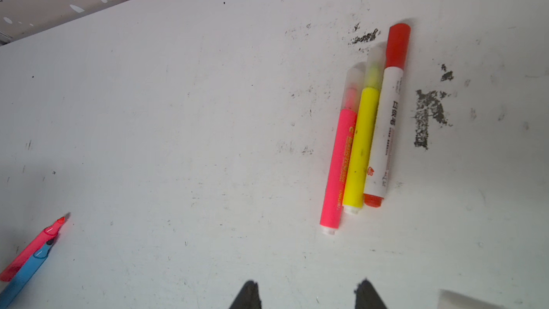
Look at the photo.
<question>Were the photo reflected across its horizontal midline, where would the red cap located at 399,32 end up, left or right?</question>
<answer>Right.</answer>
<question>Sweeping right in the camera image, does the gripper travel toward or away from the red cap located at 399,32?</question>
<answer>Toward.</answer>
<question>Which side edge of the image does the blue pen located at 38,258 manage to be nearer to than the translucent cap located at 356,74, right or left?</question>
<answer>Left.</answer>
<question>Is the strip of image to the left of the blue pen located at 38,258 wider than the strip to its right?</question>
<answer>No.</answer>
<question>Which would a tape measure from the camera show a bigger reading for, the red cap located at 399,32 or the red pen located at 50,231?</question>
<answer>The red pen.</answer>
<question>Suppose a depth-based mist overlay is applied to the picture. Which of the red pen located at 50,231 or the translucent cap located at 356,74 would be hidden less by the mist?</question>
<answer>The translucent cap.</answer>
